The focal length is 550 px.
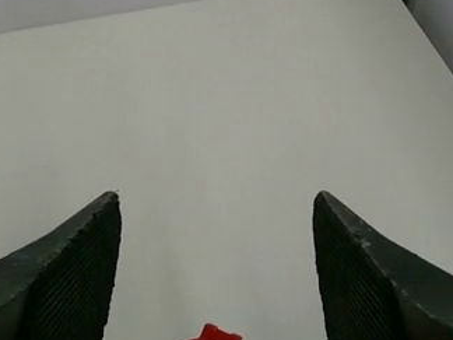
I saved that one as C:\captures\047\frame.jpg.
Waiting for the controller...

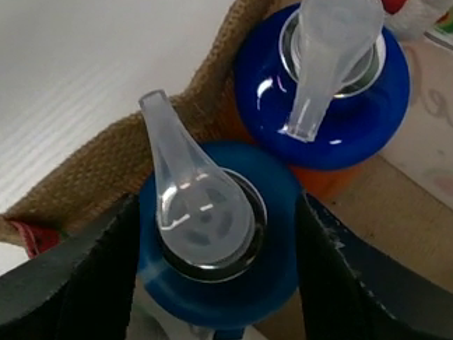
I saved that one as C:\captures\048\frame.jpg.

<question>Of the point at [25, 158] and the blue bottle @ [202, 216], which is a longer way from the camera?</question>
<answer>The point at [25, 158] is deeper.</answer>
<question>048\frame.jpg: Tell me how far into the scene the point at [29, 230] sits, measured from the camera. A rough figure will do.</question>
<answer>15 cm, roughly.</answer>
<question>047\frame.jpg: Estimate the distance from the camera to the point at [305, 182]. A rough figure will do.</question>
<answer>The point at [305, 182] sits about 42 cm away.</answer>
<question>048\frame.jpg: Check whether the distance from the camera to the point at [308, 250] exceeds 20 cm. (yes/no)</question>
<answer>no</answer>
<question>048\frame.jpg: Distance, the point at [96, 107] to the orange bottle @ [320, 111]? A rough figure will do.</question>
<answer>About 22 cm, straight-line.</answer>
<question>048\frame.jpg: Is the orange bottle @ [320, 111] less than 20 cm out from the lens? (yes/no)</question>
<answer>yes</answer>
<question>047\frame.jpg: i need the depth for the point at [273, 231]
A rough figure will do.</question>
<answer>Close to 39 cm.</answer>
